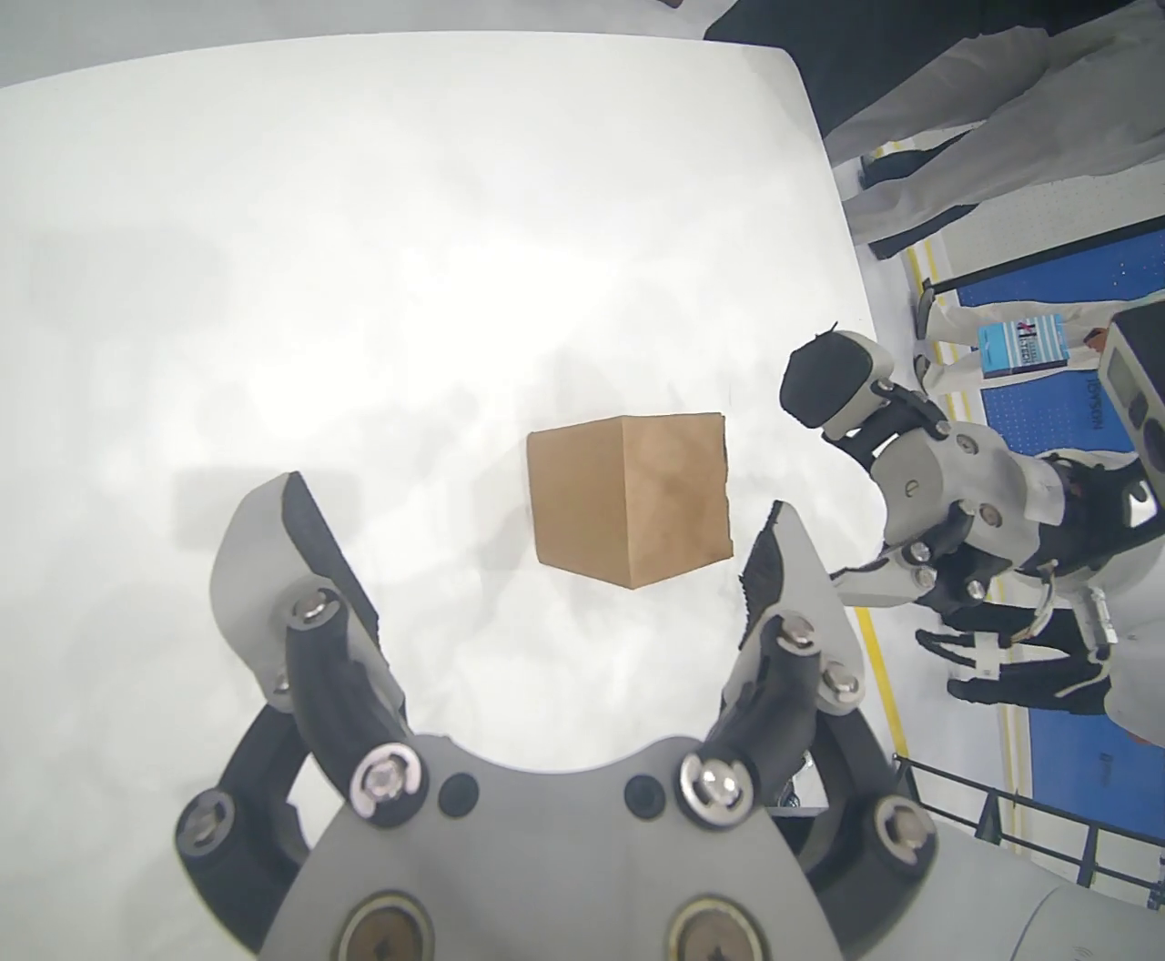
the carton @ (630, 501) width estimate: 0.109 meters
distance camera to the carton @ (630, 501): 0.200 meters
